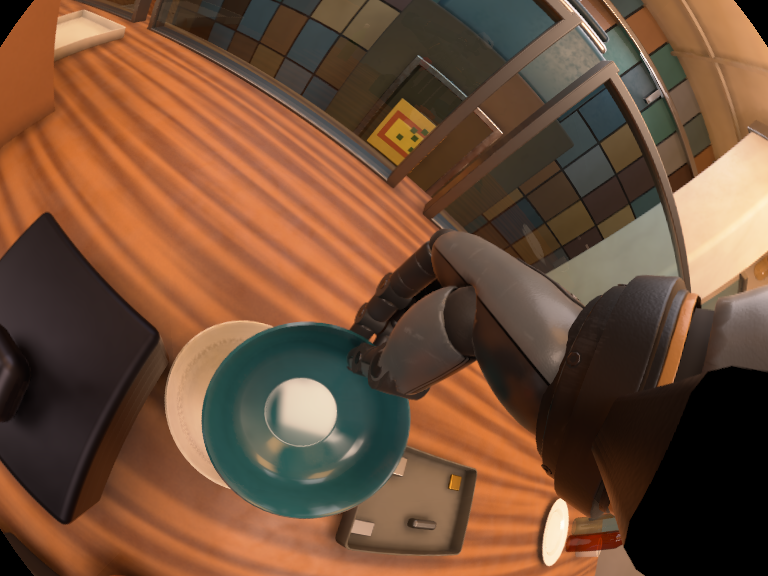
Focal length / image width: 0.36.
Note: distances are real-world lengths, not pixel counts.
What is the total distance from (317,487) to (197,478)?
15.6 cm

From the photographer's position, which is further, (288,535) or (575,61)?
(575,61)

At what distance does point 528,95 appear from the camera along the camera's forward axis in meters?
1.228

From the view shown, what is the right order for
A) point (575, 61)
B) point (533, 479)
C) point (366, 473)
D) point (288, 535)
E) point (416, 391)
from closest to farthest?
point (416, 391) → point (366, 473) → point (288, 535) → point (533, 479) → point (575, 61)

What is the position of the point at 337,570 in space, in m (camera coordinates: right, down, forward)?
(-0.058, 0.352, 0.206)

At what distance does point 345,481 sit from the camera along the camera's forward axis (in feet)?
0.544

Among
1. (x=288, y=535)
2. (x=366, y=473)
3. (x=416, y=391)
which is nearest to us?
(x=416, y=391)

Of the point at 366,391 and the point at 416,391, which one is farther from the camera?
the point at 366,391

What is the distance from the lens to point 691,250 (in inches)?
29.52

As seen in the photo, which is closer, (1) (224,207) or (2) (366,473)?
(2) (366,473)

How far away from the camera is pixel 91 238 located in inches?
7.82

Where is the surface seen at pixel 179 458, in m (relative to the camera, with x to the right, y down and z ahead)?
(-0.210, 0.175, 0.186)

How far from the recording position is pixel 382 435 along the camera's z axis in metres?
0.184

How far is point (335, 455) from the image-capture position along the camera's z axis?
0.182 metres

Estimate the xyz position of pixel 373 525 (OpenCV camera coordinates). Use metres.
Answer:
(-0.014, 0.309, 0.261)

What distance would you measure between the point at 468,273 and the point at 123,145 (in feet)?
1.777

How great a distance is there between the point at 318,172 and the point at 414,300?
17.79 inches

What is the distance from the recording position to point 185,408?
201mm

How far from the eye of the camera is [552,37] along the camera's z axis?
30.0 centimetres

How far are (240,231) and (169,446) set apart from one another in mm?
298

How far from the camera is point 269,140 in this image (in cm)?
47.4

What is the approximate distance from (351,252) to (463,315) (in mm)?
406

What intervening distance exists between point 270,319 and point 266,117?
1.572 feet
